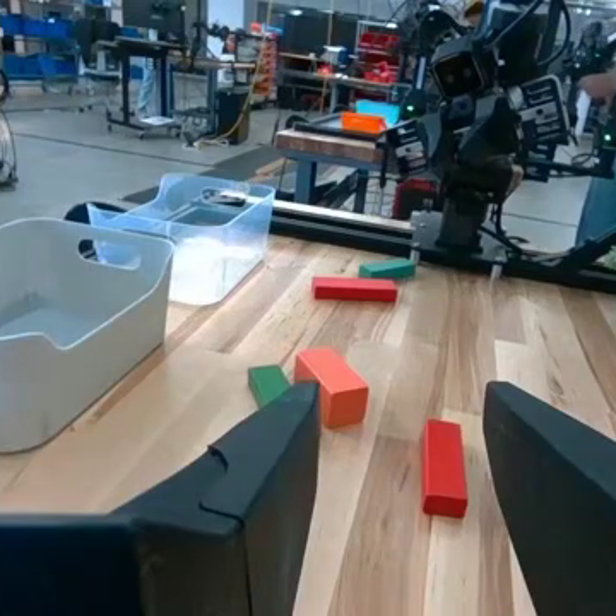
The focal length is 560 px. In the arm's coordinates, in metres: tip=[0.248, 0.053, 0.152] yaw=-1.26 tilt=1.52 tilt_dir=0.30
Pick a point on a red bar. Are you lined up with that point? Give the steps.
Red bar: pixel (444, 466)
Going straight down, the gripper lands: below the picture
Gap right in the picture: about 0.057 m
Gap up in the picture: about 0.181 m
Picture right, in the arm's axes = (cos(yaw), sin(yaw)) = (cos(-1.26), sin(-1.26)) = (0.306, -0.952)
Picture up, in the arm's axes = (-sin(yaw), cos(yaw)) = (0.952, 0.306)
Move = gap right * picture right + gap up * picture up = 0.057 * (0.306, -0.952) + 0.181 * (0.952, 0.306) = (0.190, 0.001) m
Target = tip + move = (0.248, 0.053) + (0.190, 0.001) = (0.438, 0.054) m
Distance to move = sqrt(0.190^2 + 0.001^2) = 0.190 m
Lined up (within 0.02 m)? 0.190 >= 0.02, so no
